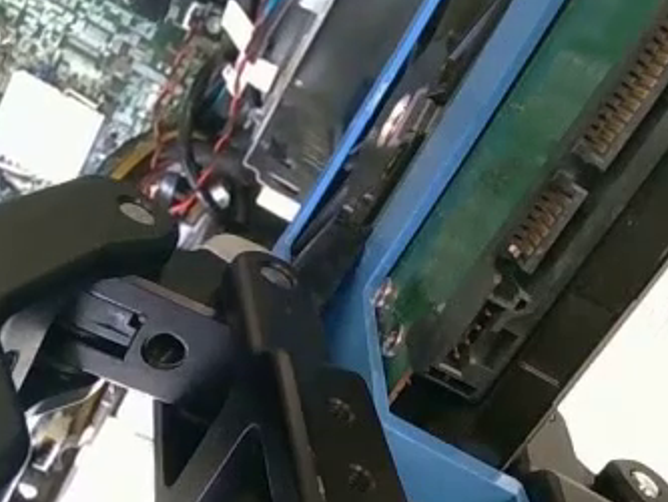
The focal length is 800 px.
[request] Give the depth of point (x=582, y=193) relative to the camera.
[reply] 10.8 cm
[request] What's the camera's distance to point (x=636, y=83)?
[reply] 10.6 cm
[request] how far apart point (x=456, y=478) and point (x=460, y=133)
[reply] 5.6 cm
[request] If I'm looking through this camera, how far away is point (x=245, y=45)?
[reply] 33.6 cm
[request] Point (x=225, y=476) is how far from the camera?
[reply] 9.5 cm
